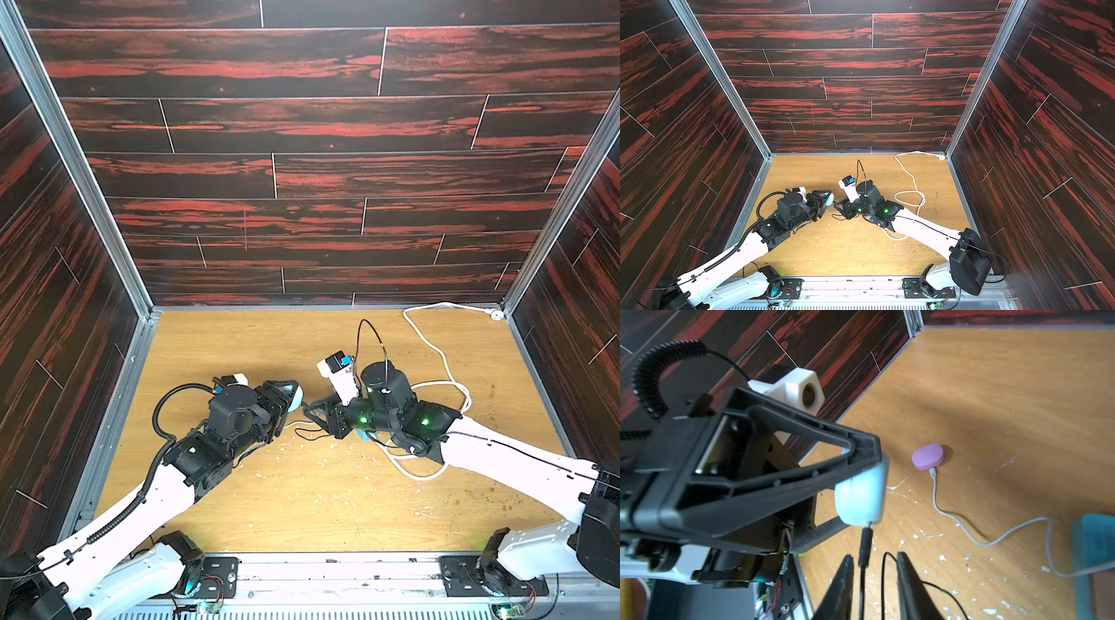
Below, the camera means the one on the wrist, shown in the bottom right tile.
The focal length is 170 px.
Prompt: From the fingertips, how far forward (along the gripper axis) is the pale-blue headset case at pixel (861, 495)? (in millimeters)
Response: 8 mm.

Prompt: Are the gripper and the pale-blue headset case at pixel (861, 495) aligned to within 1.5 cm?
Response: No.

